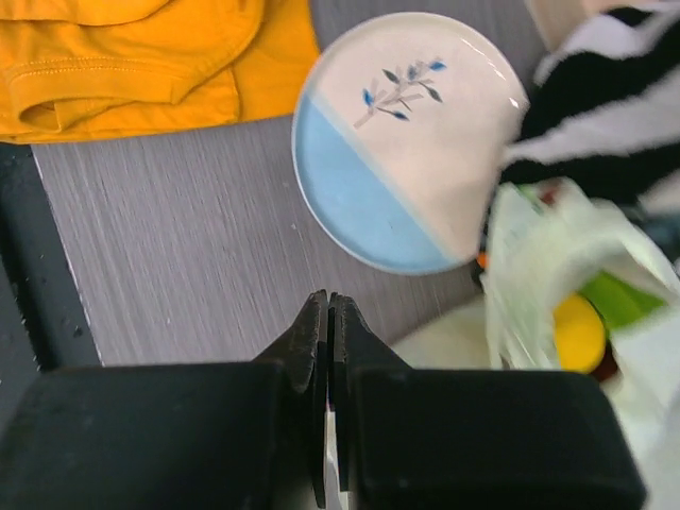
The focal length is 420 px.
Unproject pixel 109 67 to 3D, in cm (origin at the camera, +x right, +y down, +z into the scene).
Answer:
(-16.0, -12.9, 28.5)

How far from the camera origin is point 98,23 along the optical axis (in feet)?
0.932

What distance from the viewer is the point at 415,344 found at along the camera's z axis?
336 mm

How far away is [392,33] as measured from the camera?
1.067 ft

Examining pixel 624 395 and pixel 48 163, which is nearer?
pixel 624 395

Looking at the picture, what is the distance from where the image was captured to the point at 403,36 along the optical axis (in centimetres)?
32.7

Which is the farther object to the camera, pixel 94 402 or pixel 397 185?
pixel 397 185

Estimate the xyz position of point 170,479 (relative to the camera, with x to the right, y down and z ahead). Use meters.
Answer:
(-0.015, 0.019, 0.035)

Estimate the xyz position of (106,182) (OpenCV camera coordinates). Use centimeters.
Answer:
(-17.6, -5.4, 31.0)

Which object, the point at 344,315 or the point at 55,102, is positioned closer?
the point at 344,315

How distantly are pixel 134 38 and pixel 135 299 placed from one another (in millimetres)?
191

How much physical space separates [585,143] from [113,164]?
330 millimetres

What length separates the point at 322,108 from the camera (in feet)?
1.066

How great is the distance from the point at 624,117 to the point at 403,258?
0.583 ft

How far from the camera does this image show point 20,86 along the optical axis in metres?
0.265

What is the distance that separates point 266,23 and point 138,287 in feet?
0.736

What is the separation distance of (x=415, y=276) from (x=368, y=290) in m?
0.044

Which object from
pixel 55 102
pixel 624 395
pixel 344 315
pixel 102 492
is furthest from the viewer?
pixel 55 102

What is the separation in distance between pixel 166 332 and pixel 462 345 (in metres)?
0.233

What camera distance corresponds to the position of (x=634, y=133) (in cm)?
23.7

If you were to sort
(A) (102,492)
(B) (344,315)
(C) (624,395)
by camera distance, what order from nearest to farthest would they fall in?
(A) (102,492)
(B) (344,315)
(C) (624,395)

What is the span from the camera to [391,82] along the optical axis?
1.090 ft

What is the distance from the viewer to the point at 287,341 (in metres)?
0.102
